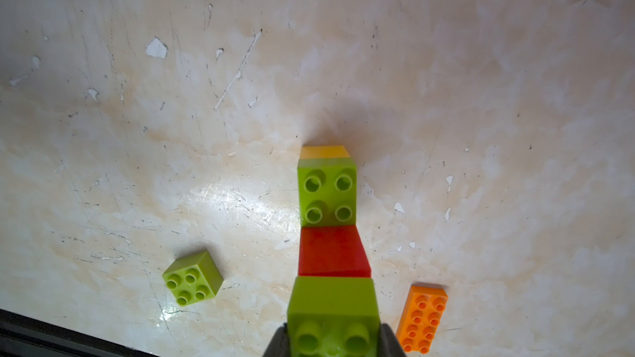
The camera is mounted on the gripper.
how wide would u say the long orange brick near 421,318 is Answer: Around 3.5 centimeters, I'd say.
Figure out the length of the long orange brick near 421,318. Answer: That's around 6.5 centimeters.
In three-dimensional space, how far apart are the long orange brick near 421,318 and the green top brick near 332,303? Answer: 17.1 centimeters
